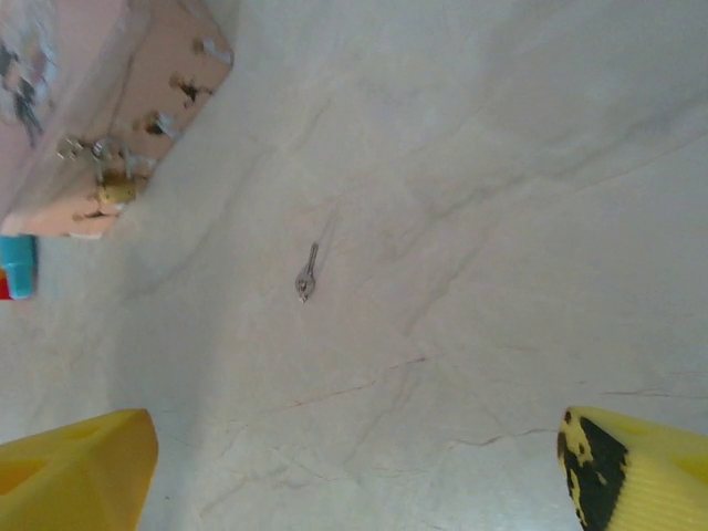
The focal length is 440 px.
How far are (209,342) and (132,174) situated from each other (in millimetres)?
163

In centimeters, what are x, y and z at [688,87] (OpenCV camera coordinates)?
(14.6, -7.7, 18.5)

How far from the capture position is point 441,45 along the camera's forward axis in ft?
0.808

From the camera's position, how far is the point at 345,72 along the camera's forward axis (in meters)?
0.281

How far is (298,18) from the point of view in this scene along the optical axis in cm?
30.5

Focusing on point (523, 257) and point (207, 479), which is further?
point (207, 479)

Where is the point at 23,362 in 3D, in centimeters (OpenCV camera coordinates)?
(-38.9, 11.4, 51.6)

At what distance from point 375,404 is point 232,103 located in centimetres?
24.7

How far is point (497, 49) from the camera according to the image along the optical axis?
229mm

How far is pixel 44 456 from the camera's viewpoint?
0.235ft

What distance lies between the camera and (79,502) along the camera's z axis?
0.070 metres

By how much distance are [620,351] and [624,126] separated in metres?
0.103

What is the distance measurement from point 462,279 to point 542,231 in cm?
4.7

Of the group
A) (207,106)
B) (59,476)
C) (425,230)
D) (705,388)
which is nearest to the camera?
(59,476)

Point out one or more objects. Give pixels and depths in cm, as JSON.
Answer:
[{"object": "key", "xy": [306, 279], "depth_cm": 29.2}]

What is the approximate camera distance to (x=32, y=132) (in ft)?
1.090

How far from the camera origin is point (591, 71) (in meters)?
0.205

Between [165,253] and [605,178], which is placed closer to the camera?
[605,178]
